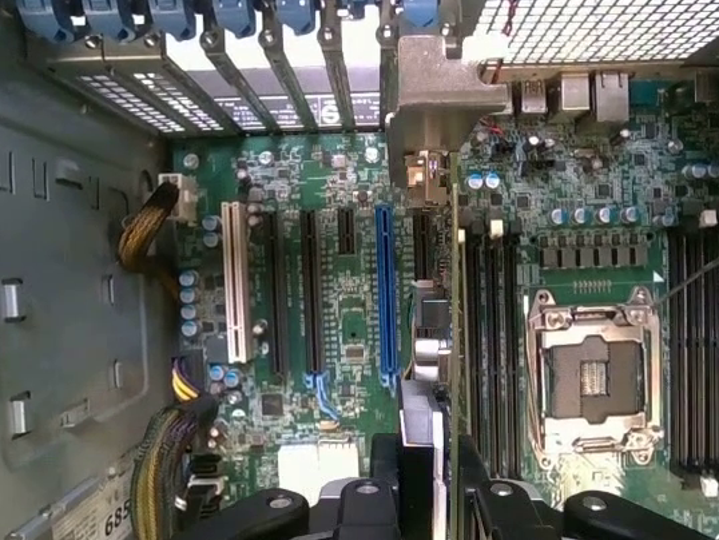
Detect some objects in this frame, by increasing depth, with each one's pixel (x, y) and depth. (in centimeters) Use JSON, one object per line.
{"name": "white expansion slot", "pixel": [234, 217], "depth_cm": 28.0}
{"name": "black memory slot", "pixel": [422, 233], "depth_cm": 28.6}
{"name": "black memory slot", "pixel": [511, 246], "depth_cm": 28.8}
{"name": "black memory slot", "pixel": [345, 217], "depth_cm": 29.0}
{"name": "black memory slot", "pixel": [274, 246], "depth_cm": 29.0}
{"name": "black memory slot", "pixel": [312, 266], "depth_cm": 29.1}
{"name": "blue expansion slot", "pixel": [386, 277], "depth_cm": 29.1}
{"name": "black memory slot", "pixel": [472, 293], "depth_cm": 29.2}
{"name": "silver CPU socket", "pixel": [596, 370], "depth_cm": 29.7}
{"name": "black memory slot", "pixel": [495, 425], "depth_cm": 29.7}

